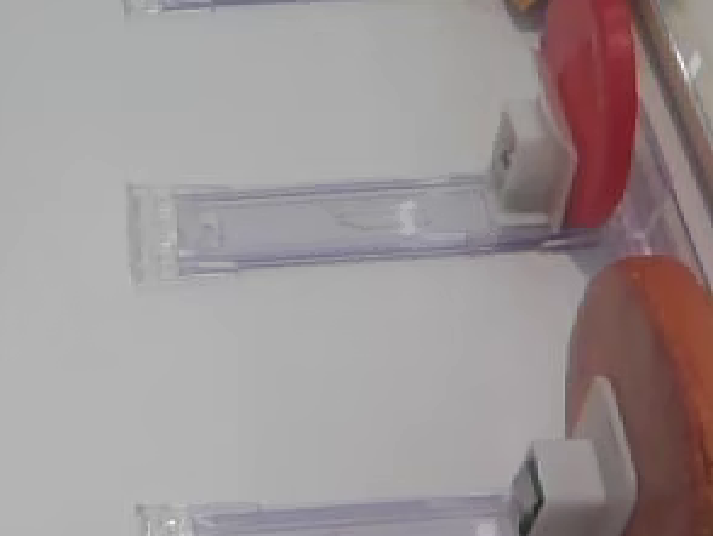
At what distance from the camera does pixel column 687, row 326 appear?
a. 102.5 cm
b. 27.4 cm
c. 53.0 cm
b
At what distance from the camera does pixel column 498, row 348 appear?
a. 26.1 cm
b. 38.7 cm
b
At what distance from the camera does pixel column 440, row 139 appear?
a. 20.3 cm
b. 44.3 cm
b
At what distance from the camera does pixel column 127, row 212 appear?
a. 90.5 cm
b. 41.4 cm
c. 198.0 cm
b
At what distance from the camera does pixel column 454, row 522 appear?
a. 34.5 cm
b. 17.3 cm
a
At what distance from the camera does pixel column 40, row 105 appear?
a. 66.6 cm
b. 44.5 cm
b
